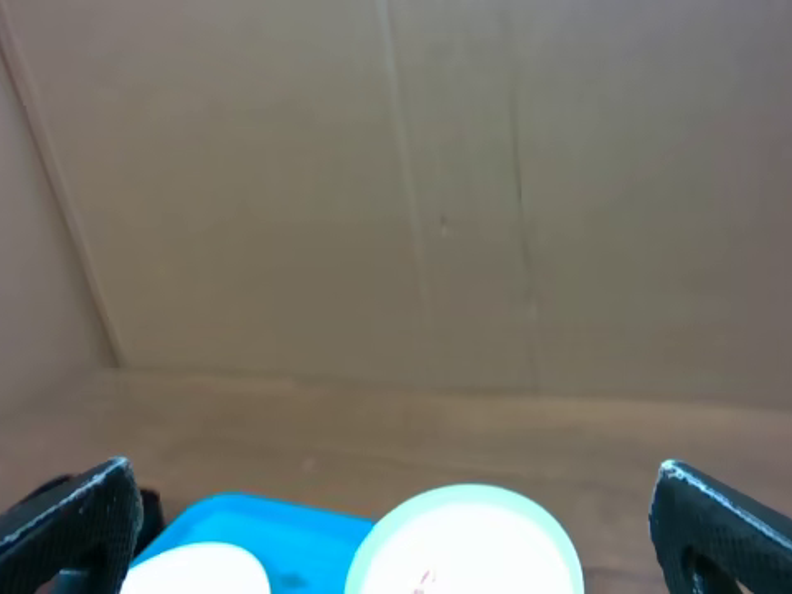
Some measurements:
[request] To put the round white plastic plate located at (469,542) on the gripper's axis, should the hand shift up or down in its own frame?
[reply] Shift down.
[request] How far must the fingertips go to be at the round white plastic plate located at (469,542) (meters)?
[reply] My estimate: 0.427 meters.
